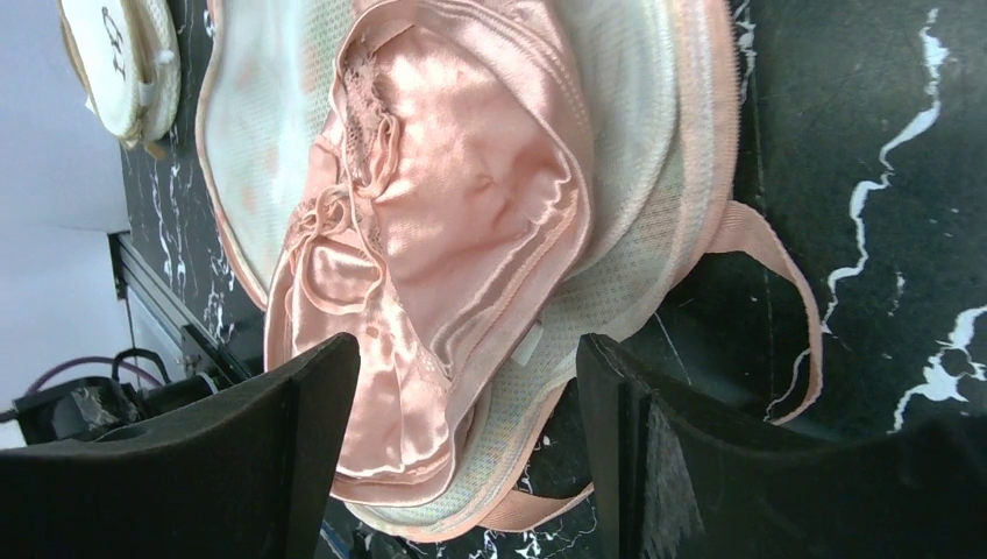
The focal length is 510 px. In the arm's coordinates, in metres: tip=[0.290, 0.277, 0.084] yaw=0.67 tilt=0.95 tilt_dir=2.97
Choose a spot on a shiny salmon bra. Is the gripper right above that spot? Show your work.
Shiny salmon bra: pixel (437, 238)
Spot straight below the gripper: (503, 329)
Error right in the image ≈ -0.048 m
Error up in the image ≈ 0.024 m
Image right, in the arm's axes = (cos(yaw), sin(yaw)) = (cos(0.67), sin(0.67)) = (0.784, 0.621)
Image up, in the arm's axes = (-sin(yaw), cos(yaw)) = (-0.621, 0.784)
Move = error right * image right + error up * image up = -0.048 * (0.784, 0.621) + 0.024 * (-0.621, 0.784) = (-0.053, -0.011) m
New position = tip + move = (0.290, 0.277) + (-0.053, -0.011) = (0.237, 0.266) m
Distance to move = sqrt((-0.053)^2 + (-0.011)^2) = 0.054 m
Lined up (within 0.02 m)? 0.054 >= 0.02, so no
